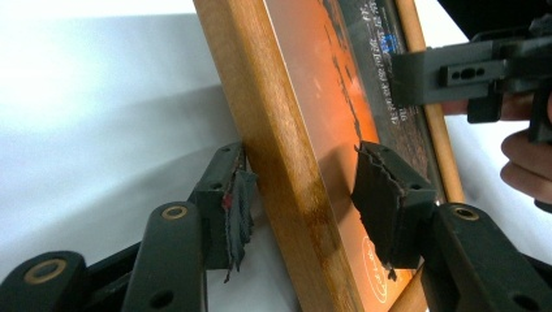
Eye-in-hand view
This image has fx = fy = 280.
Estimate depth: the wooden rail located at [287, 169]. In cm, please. ~7.7cm.
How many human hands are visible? One
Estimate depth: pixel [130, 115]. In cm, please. ~12.1cm.
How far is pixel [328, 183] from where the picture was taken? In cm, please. ~9.1cm.
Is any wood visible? Yes, there are wooden edges.
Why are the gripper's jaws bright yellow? They aren't yellow; they're black.
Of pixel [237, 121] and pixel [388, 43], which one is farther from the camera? Pixel [388, 43].
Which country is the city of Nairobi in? Kenya
